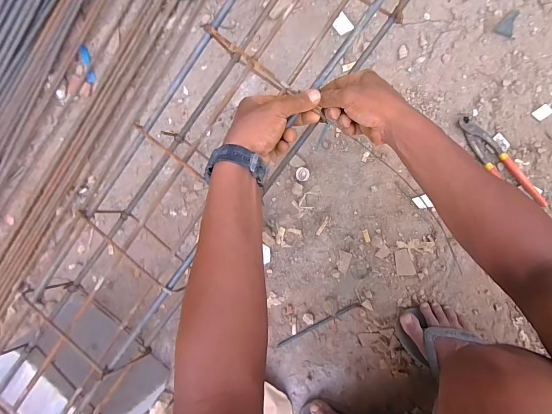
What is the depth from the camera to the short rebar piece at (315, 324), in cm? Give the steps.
Edge pixels: (276, 345), (359, 302)
Actual span across the line of sight: about 19.9 cm
Span in pixels = sqrt((359 - 276)^2 + (345 - 302)^2) = 93 px
Focal length: about 320 px
Distance from the camera = focal length * actual span / span in pixels = 320 * 19.9 / 93 = 68.5 cm
